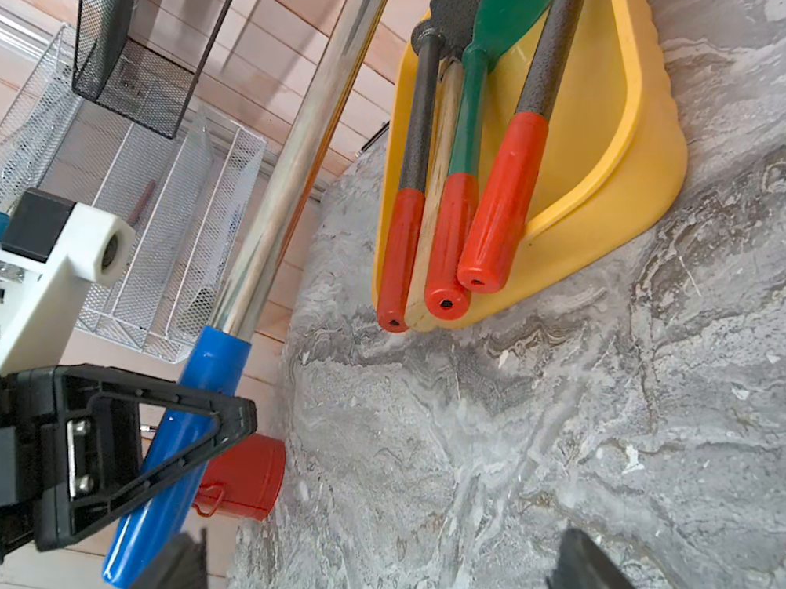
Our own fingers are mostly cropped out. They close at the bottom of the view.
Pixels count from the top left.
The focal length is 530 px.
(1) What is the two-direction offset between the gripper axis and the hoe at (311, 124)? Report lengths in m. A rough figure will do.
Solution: Left by 0.04 m; up by 0.03 m
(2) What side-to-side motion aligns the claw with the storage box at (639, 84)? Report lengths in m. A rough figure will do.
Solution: Right by 0.13 m
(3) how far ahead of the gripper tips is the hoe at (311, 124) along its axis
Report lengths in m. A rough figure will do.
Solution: 0.20 m
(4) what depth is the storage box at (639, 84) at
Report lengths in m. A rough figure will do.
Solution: 0.26 m
